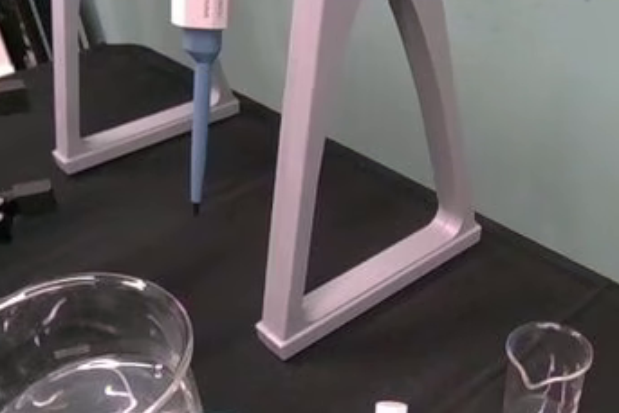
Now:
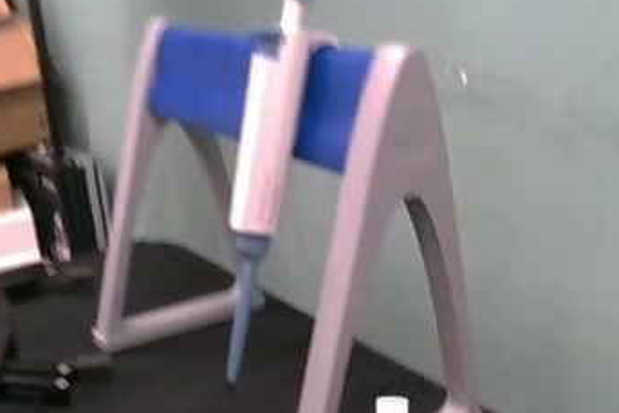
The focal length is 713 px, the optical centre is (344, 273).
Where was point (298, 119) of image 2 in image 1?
out of view
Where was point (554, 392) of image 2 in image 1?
[558, 190]
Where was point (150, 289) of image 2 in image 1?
[114, 99]
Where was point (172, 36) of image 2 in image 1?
out of view
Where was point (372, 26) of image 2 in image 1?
out of view
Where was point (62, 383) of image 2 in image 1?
out of view
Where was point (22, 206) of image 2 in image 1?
out of view
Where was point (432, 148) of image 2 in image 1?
out of view
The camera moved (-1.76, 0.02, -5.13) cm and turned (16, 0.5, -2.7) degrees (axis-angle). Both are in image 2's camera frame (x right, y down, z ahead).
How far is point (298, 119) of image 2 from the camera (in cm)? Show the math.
In image 1: out of view, so can't triangulate
Depth ≈ 42.5 cm
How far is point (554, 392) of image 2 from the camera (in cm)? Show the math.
In image 1: (558, 190)
Lens distortion: small
With the camera's turn undone = (558, 190) rotated by (-16, -0.5, 2.7) degrees = (552, 401)
Parallax in y = 401 - 392 = 9 px, too small to triangulate
Depth ≈ 82.3 cm
